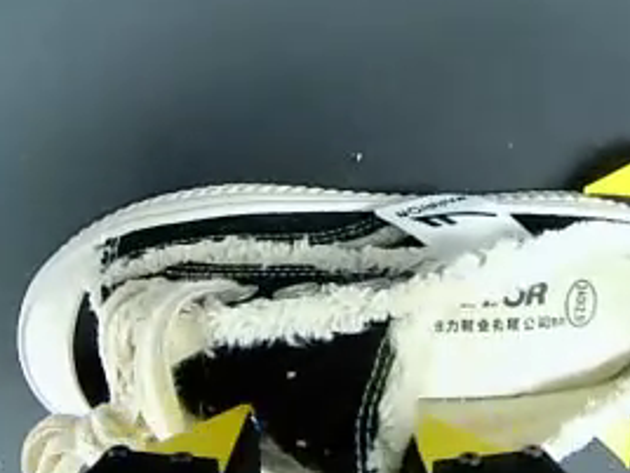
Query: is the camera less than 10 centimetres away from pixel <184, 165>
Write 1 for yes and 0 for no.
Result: 0
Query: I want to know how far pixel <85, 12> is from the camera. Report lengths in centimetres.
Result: Roughly 20.0 centimetres.
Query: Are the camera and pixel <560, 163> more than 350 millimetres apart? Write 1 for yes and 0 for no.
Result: 0
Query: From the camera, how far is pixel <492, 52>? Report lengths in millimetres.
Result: Roughly 171 millimetres from the viewpoint.
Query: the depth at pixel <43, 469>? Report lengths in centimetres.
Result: 12.1 centimetres.
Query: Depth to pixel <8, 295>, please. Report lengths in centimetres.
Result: Approximately 22.8 centimetres.
